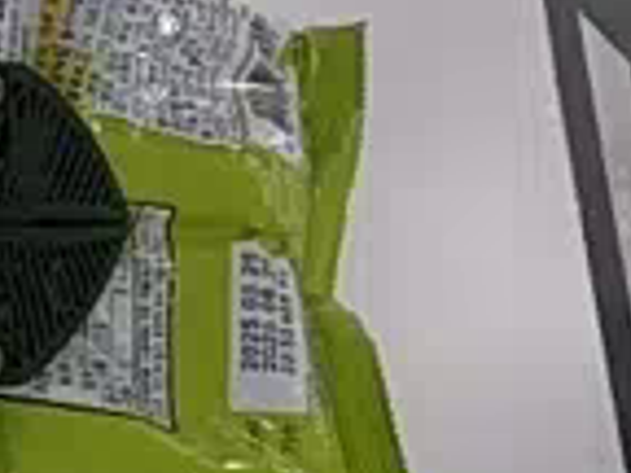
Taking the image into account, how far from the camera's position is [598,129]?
3.163m

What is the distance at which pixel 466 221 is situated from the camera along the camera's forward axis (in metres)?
0.426

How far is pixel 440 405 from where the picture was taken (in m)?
0.364

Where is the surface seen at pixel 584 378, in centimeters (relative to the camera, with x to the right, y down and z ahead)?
(14.4, 7.6, 49.6)

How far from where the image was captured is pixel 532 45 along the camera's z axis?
21.83 inches

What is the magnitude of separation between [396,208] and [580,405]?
17.7 centimetres

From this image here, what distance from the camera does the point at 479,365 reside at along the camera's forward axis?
401mm

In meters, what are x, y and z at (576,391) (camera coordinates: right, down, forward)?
(0.134, 0.080, 0.480)

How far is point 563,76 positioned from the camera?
3010 millimetres

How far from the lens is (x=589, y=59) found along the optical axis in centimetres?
330.7

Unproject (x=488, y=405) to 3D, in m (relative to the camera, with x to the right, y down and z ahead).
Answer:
(0.074, 0.071, 0.397)

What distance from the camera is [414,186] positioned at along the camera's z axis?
1.284ft

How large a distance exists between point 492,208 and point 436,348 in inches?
4.11

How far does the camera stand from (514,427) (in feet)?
1.357
